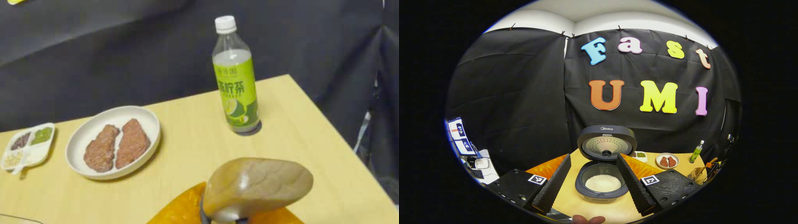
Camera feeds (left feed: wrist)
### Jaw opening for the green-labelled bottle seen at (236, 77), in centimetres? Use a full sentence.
The green-labelled bottle seen at (236, 77) has a width of 5.8cm.

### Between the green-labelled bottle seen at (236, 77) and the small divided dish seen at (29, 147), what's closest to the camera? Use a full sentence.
Between the small divided dish seen at (29, 147) and the green-labelled bottle seen at (236, 77), the nearer to the camera turns out to be the green-labelled bottle.

